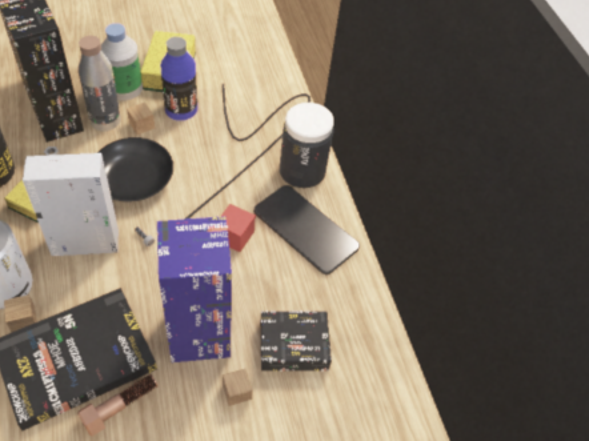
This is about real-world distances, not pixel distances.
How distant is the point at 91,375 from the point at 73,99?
42.5cm

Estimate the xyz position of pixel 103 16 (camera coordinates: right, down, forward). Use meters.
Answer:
(-0.351, -0.374, 1.216)

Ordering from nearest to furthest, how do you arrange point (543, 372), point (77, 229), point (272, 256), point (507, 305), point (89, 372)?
point (89, 372) → point (77, 229) → point (272, 256) → point (543, 372) → point (507, 305)

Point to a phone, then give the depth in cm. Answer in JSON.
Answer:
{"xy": [307, 229], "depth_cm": 95.9}

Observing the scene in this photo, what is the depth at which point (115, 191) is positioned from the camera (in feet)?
3.203

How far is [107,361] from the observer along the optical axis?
2.631ft

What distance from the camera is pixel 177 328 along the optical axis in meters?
0.760

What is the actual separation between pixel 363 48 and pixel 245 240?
77.6 centimetres

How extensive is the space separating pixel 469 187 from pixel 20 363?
30.27 inches

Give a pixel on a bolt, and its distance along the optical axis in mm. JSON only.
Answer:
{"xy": [115, 405], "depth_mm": 769}

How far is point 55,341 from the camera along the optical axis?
81.1 centimetres

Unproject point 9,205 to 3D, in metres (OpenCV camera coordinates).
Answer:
(-0.406, -0.021, 0.938)

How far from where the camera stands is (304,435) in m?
0.794

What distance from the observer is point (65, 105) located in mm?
991

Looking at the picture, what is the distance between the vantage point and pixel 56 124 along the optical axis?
1009mm

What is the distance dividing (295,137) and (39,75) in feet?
1.216

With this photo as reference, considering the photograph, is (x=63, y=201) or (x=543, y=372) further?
(x=543, y=372)

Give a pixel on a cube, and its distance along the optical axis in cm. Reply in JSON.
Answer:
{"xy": [19, 312], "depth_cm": 82.0}

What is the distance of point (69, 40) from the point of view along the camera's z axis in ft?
3.842

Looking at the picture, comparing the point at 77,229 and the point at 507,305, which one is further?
the point at 507,305
